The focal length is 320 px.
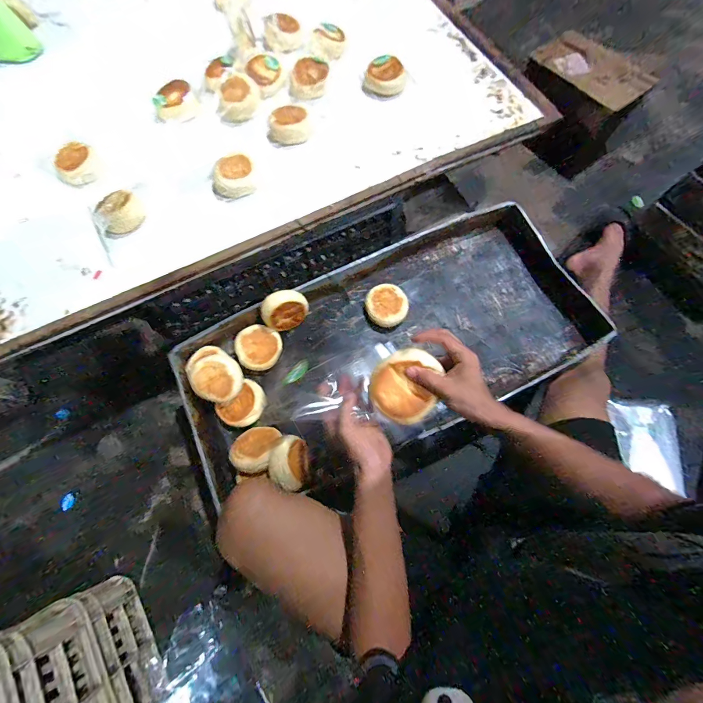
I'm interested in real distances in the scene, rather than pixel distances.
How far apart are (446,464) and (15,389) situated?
3.283ft

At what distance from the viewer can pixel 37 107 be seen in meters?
0.765

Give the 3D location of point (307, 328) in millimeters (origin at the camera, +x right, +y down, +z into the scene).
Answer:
(-99, -51, 715)

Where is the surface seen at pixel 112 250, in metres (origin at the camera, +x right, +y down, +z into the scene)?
(-0.476, -0.201, 0.634)

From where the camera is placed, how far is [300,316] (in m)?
0.695

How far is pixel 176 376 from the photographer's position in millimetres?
645

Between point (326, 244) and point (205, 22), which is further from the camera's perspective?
point (205, 22)

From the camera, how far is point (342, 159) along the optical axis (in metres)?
0.660

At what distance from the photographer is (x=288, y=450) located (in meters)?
0.556

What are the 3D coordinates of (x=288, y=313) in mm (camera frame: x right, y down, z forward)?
(-132, -79, 673)

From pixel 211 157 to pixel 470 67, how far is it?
65.9cm

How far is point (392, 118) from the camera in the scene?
0.721 meters

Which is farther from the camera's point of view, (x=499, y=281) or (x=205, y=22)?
(x=205, y=22)

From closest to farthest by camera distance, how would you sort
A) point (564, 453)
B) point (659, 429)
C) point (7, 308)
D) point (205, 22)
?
point (564, 453)
point (7, 308)
point (659, 429)
point (205, 22)

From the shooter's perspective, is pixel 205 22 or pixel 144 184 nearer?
pixel 144 184

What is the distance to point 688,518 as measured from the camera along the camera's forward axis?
1.037 ft

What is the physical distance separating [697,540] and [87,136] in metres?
1.181

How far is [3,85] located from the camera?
0.814 metres

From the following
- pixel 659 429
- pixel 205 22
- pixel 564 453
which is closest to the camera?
pixel 564 453

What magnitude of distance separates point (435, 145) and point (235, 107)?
0.454 meters

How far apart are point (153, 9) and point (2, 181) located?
2.138 feet

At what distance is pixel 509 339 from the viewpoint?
697 millimetres

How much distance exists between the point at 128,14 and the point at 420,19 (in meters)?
0.828
